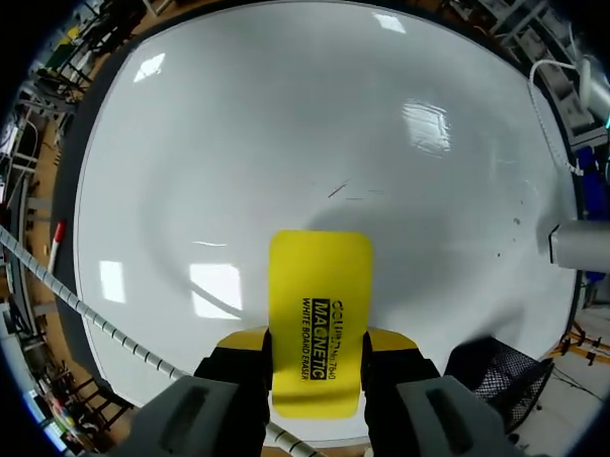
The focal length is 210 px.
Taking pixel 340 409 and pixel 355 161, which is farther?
pixel 355 161

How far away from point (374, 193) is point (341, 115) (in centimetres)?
7.3

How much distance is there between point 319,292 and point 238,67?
0.734ft

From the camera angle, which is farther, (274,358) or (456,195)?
(456,195)

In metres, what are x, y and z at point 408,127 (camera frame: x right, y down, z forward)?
(0.090, -0.091, 0.159)

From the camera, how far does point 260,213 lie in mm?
157

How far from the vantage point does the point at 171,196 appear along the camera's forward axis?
0.16 meters

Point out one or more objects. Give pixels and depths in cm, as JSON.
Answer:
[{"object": "flat yellow rectangular eraser", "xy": [320, 279], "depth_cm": 9.0}]

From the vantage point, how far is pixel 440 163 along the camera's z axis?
0.515 feet

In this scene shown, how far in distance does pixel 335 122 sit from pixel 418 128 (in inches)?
3.05

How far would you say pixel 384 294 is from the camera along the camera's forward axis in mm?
152

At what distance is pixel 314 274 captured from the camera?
0.09m

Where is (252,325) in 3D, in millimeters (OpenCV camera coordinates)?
(-42, 75, 151)

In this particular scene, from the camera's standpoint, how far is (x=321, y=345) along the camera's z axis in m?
0.09

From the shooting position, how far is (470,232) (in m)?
0.15

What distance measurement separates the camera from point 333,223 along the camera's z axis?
15.5 cm

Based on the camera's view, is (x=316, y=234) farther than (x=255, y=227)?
No

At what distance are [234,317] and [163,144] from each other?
17.4 centimetres
